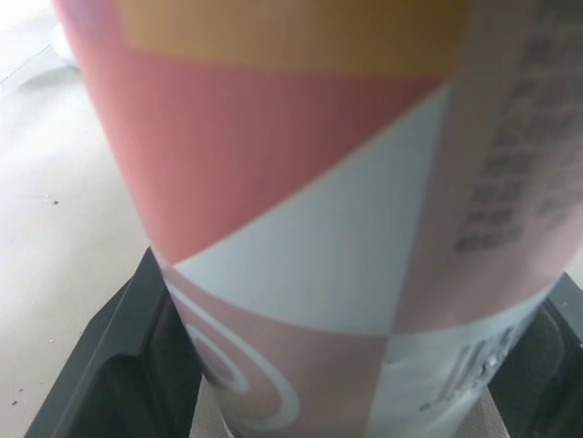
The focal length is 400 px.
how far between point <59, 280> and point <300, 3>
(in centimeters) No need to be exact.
~12 centimeters.

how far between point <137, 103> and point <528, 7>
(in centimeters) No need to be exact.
~4 centimeters.

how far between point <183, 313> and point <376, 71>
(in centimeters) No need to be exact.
~4 centimeters.

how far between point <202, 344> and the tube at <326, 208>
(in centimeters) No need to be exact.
~3 centimeters.

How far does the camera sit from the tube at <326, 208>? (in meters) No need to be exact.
~0.04 meters.

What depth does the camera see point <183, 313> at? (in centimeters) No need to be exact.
~6 centimeters.

